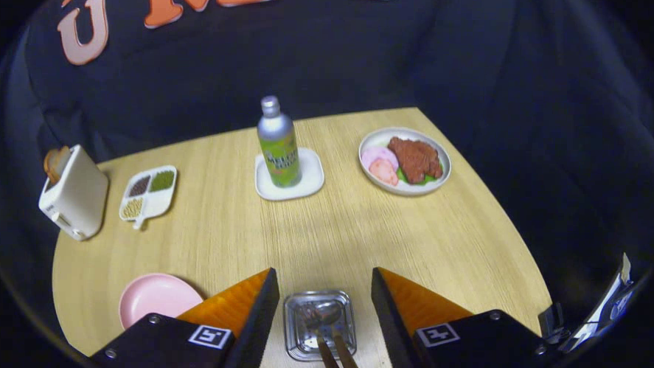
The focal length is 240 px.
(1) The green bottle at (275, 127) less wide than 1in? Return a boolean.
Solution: False
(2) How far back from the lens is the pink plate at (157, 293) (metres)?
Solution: I'd estimate 0.285m.
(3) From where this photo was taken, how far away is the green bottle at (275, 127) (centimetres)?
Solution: Roughly 36.2cm from the viewpoint.
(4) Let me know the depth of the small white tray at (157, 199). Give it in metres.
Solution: Roughly 0.435m from the viewpoint.
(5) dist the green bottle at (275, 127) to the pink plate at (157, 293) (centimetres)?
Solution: About 38.0cm.
